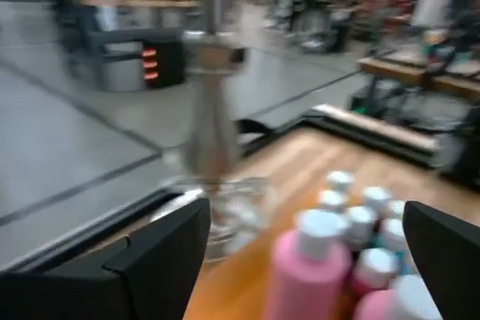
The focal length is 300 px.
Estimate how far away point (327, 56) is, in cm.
532.1
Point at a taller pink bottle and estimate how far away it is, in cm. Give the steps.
Position in the image: (310, 259)
Opposite edges: (272, 267), (344, 276)
Span in pixels = sqrt((344 - 272)^2 + (276 - 267)^2) = 73 px
True span: about 4.8 cm
Depth = focal length * true span / span in pixels = 300 * 4.8 / 73 = 19.7 cm
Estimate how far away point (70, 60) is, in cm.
350.2
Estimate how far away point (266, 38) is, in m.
5.53
